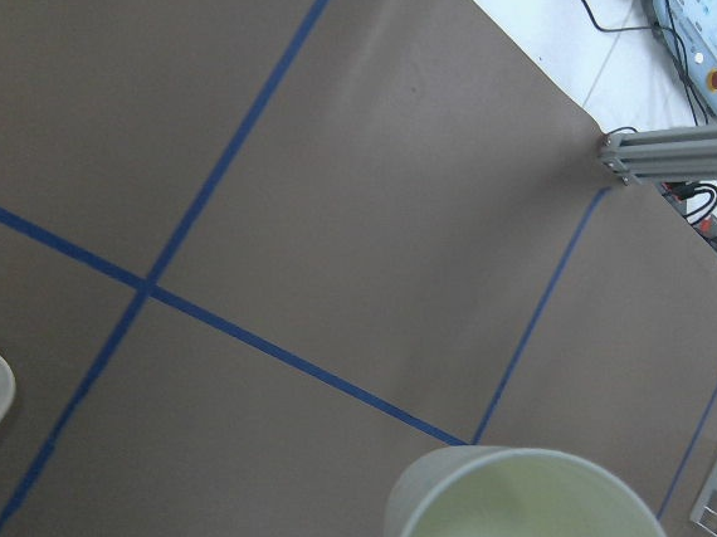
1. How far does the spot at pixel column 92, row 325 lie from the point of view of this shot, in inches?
Close to 17.9 in.
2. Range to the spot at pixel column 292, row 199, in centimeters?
Around 52.1 cm.
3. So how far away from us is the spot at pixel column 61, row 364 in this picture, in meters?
Close to 0.446 m.
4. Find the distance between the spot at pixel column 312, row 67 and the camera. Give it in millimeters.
It's 517 mm away.
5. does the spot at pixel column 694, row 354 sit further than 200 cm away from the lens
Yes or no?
no
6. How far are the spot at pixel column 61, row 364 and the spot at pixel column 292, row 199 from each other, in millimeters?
approx 230 mm
